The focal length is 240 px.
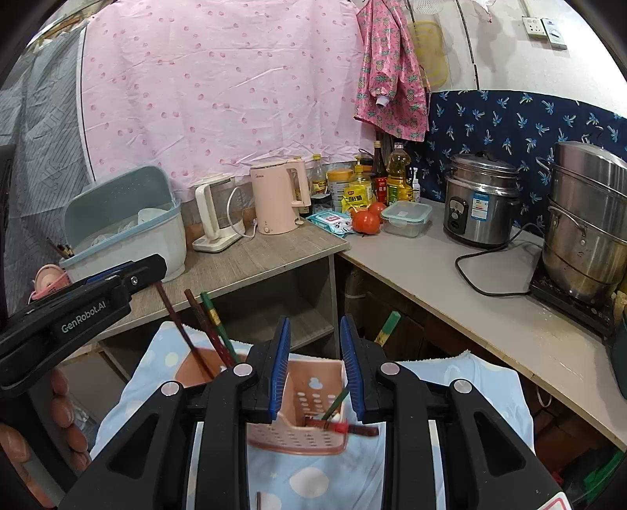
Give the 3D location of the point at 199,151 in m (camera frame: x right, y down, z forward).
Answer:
(-0.396, -0.383, 0.698)

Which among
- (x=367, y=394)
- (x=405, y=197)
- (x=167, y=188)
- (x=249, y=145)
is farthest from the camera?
(x=405, y=197)

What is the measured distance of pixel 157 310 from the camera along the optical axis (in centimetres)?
47.3

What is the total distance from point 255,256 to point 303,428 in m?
0.520

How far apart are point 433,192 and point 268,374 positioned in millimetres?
1199

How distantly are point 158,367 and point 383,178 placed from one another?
0.991 meters

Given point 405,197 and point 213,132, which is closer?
point 213,132

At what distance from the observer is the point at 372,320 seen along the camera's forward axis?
888 millimetres

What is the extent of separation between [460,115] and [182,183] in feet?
3.463

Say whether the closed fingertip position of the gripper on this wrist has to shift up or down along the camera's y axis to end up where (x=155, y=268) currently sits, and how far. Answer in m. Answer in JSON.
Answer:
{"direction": "up", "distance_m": 0.033}

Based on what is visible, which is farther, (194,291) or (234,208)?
(234,208)

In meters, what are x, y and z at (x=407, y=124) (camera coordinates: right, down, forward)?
(0.404, -0.610, 0.884)

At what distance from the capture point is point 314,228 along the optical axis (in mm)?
794

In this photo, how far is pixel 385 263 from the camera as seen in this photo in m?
0.611

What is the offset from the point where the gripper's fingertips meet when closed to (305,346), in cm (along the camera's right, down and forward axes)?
(-4.0, 28.1, 77.1)

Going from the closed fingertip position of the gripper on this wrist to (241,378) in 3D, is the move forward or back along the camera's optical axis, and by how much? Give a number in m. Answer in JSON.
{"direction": "back", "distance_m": 0.057}

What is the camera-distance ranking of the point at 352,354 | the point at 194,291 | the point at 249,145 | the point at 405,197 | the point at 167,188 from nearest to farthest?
the point at 352,354 → the point at 194,291 → the point at 167,188 → the point at 249,145 → the point at 405,197

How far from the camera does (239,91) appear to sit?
0.672m

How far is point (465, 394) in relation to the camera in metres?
0.059

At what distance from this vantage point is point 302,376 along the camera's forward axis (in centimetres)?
24.8

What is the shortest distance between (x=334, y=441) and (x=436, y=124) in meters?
1.108

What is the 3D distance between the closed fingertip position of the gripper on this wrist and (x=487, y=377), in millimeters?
342

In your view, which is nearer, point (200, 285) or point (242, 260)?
point (200, 285)

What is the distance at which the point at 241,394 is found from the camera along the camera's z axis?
2.71 inches

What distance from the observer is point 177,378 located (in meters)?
0.224

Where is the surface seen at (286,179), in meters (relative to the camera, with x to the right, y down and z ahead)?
(-0.090, -0.262, 0.724)

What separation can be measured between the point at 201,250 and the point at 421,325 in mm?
725
